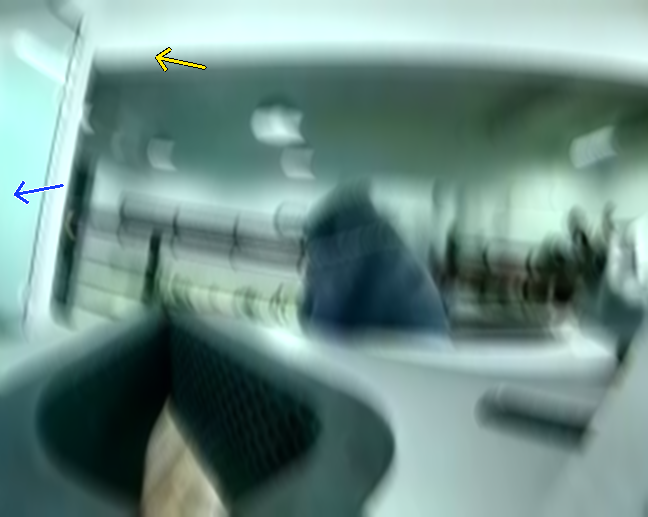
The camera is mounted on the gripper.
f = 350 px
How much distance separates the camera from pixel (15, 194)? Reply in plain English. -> Somewhere near 6.1ft.
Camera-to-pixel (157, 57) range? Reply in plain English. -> Its depth is about 6.7ft.
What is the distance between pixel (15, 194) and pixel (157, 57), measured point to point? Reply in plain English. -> Estimated: 5.0ft.
